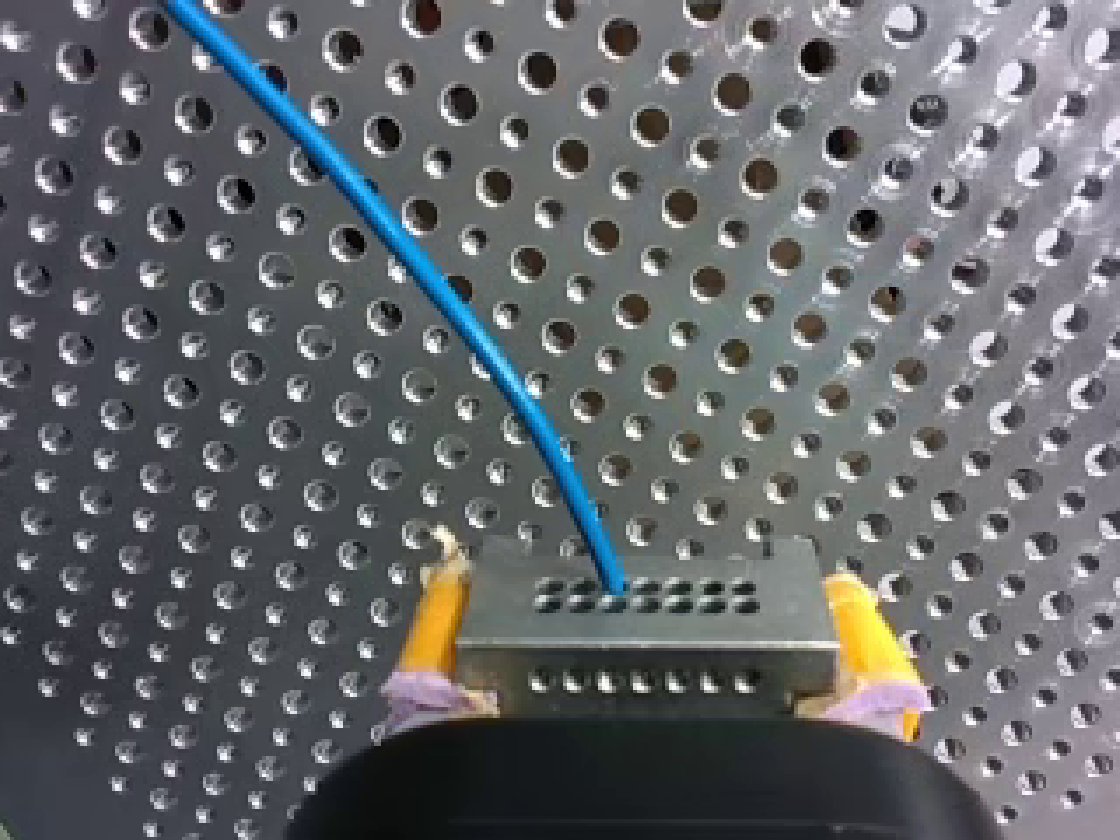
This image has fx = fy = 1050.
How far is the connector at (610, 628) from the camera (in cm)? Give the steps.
Physical size ≈ 4.0 cm
Edges: (460, 628), (831, 628)
Size in pixels = 831 − 460 = 371 px
Distance from the camera = focal length × physical size ÷ size in pixels = 1050 × 4.0 ÷ 371 = 11.3 cm
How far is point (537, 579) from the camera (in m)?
0.121
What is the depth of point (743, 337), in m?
0.267
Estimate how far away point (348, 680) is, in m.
0.319
